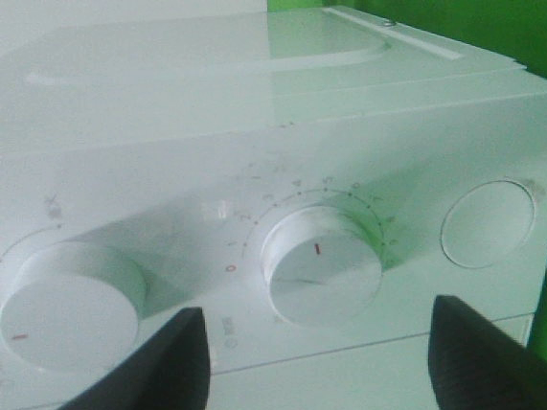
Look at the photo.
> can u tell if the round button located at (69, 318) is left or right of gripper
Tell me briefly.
The round button located at (69, 318)? left.
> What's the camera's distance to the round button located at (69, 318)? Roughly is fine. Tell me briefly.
13 centimetres from the camera.
